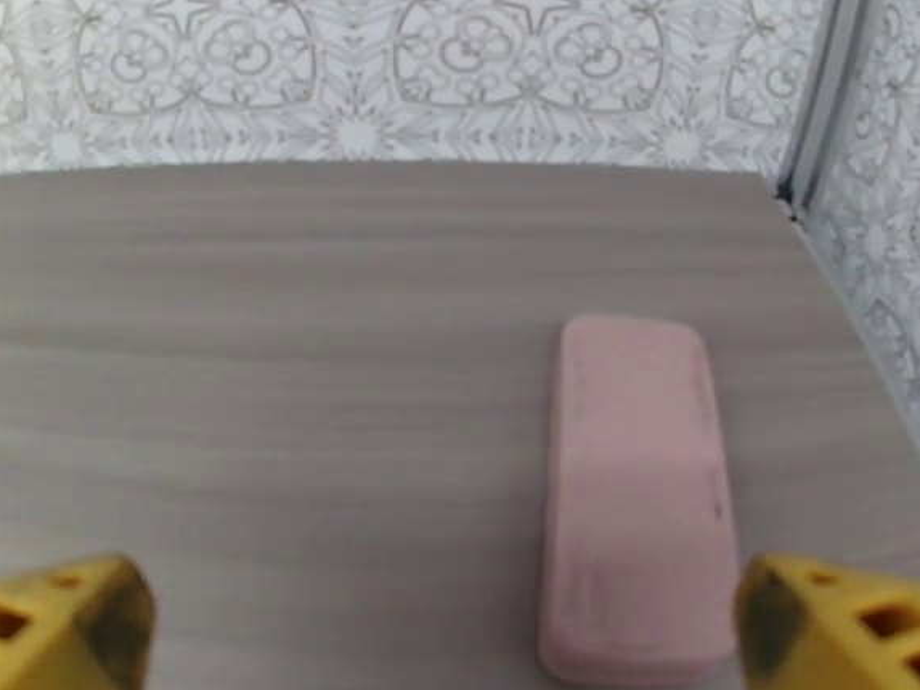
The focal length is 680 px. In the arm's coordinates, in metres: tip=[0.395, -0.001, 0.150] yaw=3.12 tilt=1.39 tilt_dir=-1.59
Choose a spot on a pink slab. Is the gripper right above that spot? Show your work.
Pink slab: pixel (635, 520)
Where the gripper would land: below the image
Gap right in the image ≈ 0.062 m
Gap up in the image ≈ 0.079 m
Image right, in the arm's axes = (cos(yaw), sin(yaw)) = (cos(3.12), sin(3.12)) = (-1.000, 0.022)
Image up, in the arm's axes = (-sin(yaw), cos(yaw)) = (-0.022, -1.000)
Move = gap right · image right + gap up · image up = 0.062 · (-1.000, 0.022) + 0.079 · (-0.022, -1.000) = (-0.064, -0.078) m
New position = tip + move = (0.395, -0.001) + (-0.064, -0.078) = (0.331, -0.079) m
Length of the move = √((-0.064)² + (-0.078)²) = 0.101 m
Lined up (within 0.02 m)? 0.101 ≥ 0.02, so no
